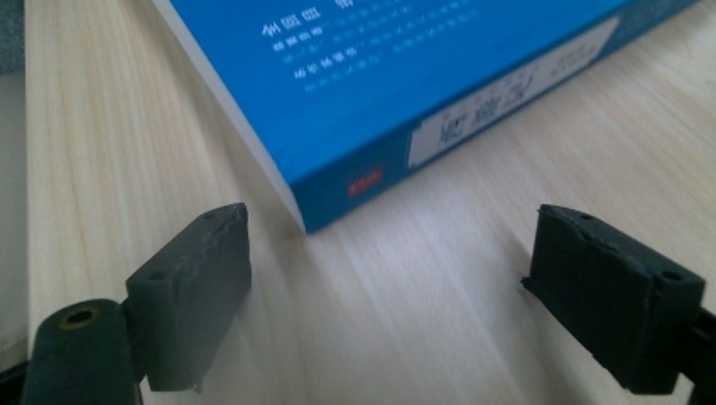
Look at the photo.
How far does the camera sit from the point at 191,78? The point at 191,78 is at a depth of 139 mm.
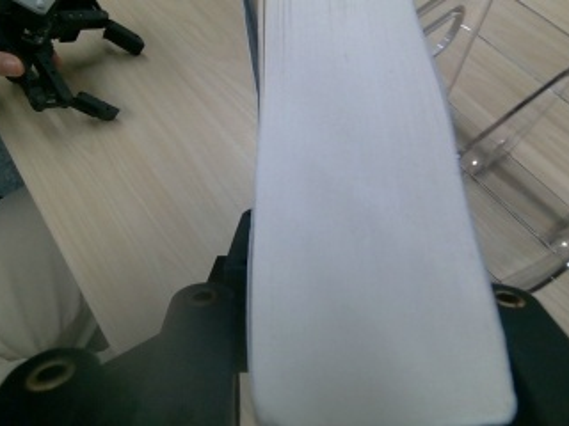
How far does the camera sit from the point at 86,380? The point at 86,380 is at a depth of 62 mm.
